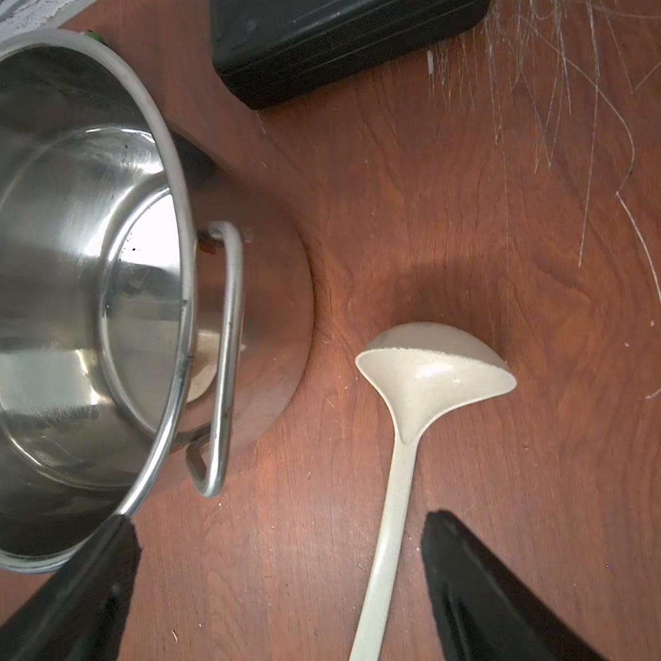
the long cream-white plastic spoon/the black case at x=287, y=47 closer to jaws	long cream-white plastic spoon
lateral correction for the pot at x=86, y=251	left
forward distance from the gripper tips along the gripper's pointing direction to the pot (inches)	11.1
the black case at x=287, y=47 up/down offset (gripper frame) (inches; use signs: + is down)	-5.3
